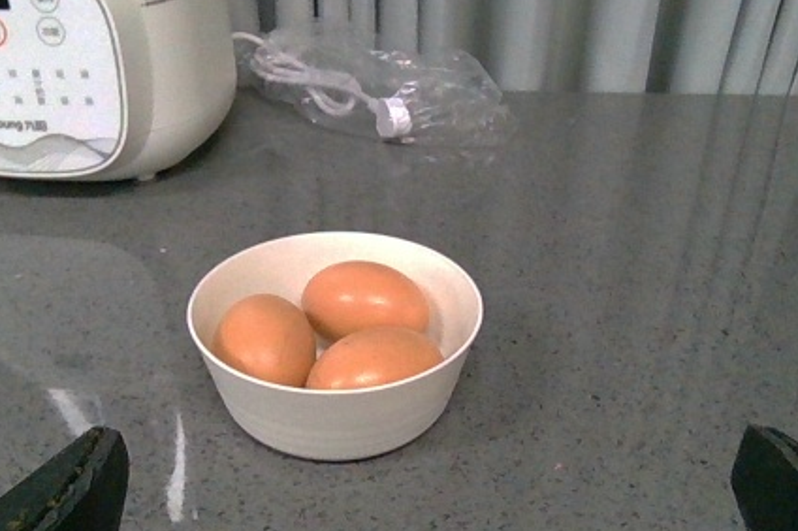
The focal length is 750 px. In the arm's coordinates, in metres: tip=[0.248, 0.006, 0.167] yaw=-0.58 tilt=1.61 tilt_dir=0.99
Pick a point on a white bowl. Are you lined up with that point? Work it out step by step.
White bowl: at (335, 403)
Where the gripper would land if it went straight down: below the picture
Offset right in the picture ≈ -0.018 m
Offset up in the picture ≈ 0.134 m
Picture right, in the arm's axes = (cos(yaw), sin(yaw)) = (cos(-0.58), sin(-0.58)) = (0.836, -0.548)
Picture up, in the arm's axes = (-sin(yaw), cos(yaw)) = (0.548, 0.836)
Move = offset right × picture right + offset up × picture up = -0.018 × (0.836, -0.548) + 0.134 × (0.548, 0.836) = (0.058, 0.122) m
Target = tip + move = (0.248, 0.006) + (0.058, 0.122) = (0.306, 0.128) m
Length of the move = √(0.058² + 0.122²) = 0.135 m
Lined up (within 0.02 m)? 0.135 ≥ 0.02, so no
